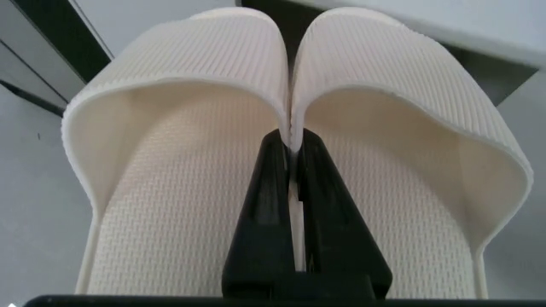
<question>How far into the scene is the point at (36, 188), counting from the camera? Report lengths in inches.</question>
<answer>44.5 inches from the camera.</answer>
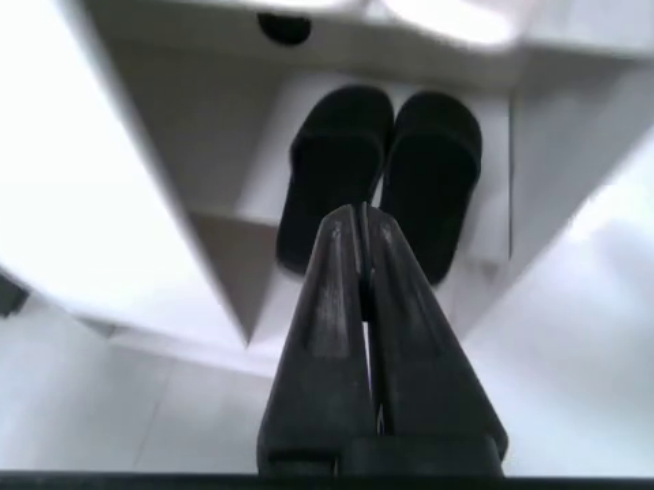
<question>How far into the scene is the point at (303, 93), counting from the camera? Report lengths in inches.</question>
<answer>19.7 inches from the camera.</answer>
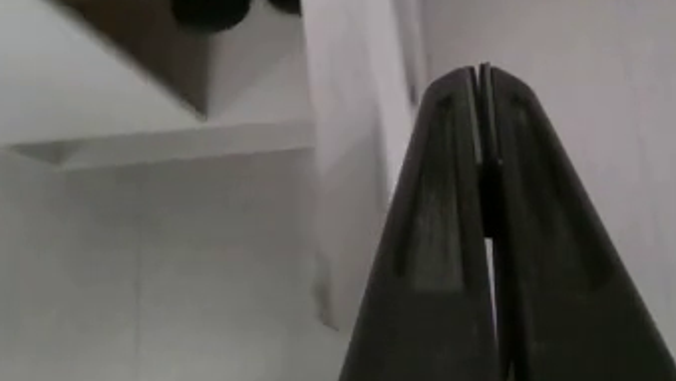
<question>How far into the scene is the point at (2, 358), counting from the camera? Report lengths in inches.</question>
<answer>40.4 inches from the camera.</answer>
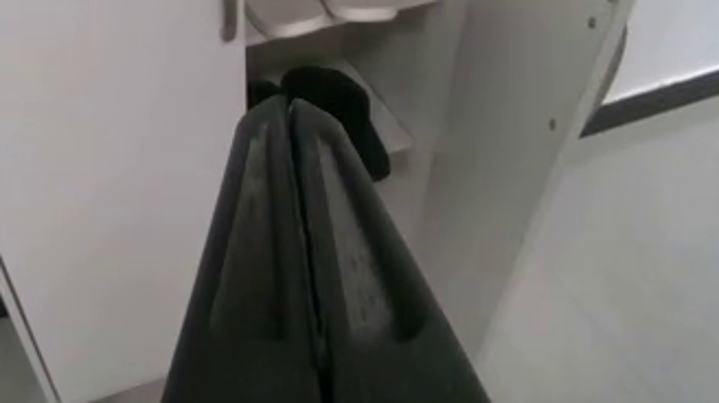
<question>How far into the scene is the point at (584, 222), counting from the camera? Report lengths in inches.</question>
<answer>54.2 inches from the camera.</answer>
